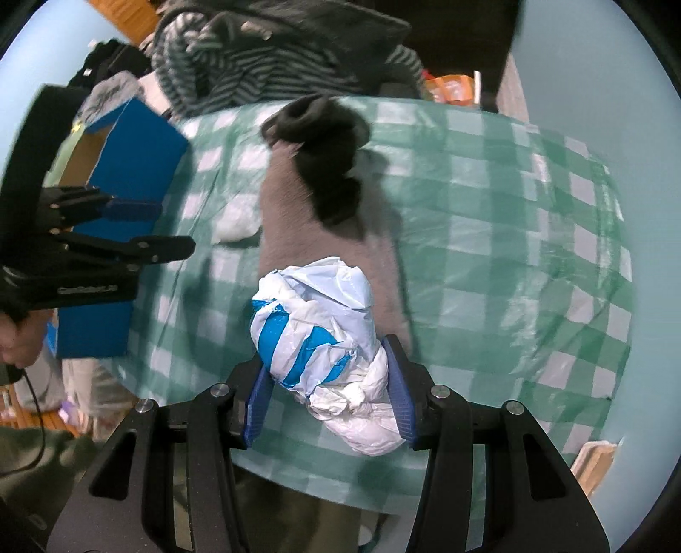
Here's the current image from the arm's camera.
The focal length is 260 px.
- the green checked table at (490,238) camera range (centimeters): 18
- the box at (128,179) depth from viewpoint (centimeters): 22
- depth reading for pixel (168,76) (centimeters): 35
- pixel (334,396) camera range (centimeters): 9
- sensor-to-pixel (456,407) distance (centimeters): 7
